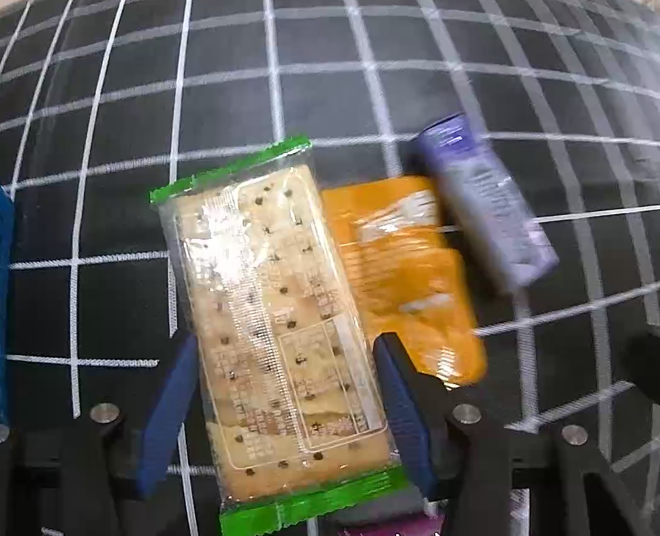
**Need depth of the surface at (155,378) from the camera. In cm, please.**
9

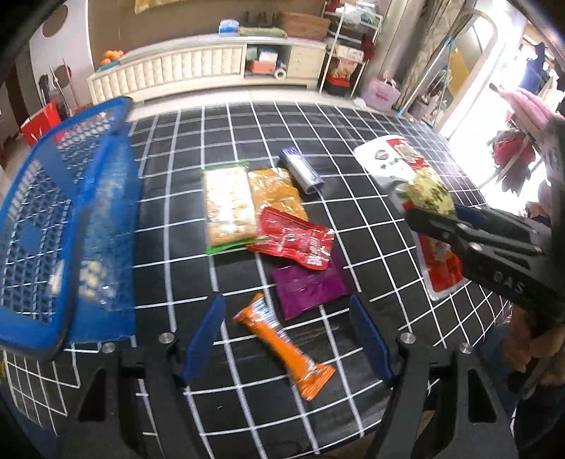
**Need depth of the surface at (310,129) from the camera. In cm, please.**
37

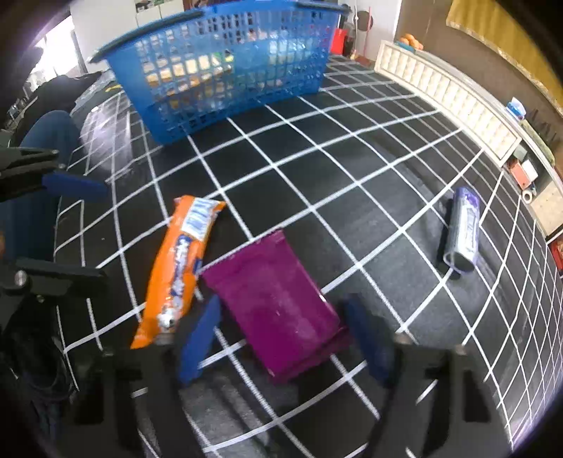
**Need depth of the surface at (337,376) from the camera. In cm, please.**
10

